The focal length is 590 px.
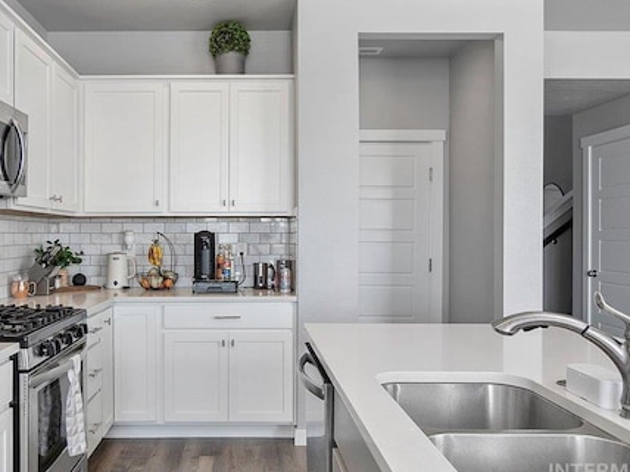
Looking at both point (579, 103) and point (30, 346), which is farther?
point (579, 103)

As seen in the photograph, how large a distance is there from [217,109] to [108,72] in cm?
96

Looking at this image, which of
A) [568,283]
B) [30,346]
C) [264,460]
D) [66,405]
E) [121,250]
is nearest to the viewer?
[30,346]

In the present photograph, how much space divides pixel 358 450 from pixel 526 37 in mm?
3124

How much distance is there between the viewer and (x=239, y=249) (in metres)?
4.23

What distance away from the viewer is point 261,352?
3.59m

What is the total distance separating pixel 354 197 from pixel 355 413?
97.8 inches

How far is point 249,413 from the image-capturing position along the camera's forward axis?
359 centimetres

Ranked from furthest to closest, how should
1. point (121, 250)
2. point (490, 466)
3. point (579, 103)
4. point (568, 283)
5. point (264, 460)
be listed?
point (568, 283) → point (579, 103) → point (121, 250) → point (264, 460) → point (490, 466)

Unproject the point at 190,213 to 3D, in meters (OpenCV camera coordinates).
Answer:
(-0.83, -0.15, 3.87)

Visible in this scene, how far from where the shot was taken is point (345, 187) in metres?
3.58

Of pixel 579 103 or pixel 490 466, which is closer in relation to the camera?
pixel 490 466

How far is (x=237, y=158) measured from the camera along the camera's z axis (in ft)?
12.7

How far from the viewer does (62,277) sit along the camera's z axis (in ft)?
12.9

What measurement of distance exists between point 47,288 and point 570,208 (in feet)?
20.0

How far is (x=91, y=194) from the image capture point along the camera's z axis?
12.5 ft

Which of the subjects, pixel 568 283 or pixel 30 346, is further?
pixel 568 283

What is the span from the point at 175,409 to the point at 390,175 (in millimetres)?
2522

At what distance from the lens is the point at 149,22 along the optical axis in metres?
3.98

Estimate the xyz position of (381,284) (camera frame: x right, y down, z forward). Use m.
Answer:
(0.54, 0.40, 4.92)

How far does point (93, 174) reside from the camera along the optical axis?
3.81 meters

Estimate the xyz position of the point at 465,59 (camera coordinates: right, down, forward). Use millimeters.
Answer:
(1101, -1302, 4467)

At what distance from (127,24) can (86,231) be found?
4.90 feet
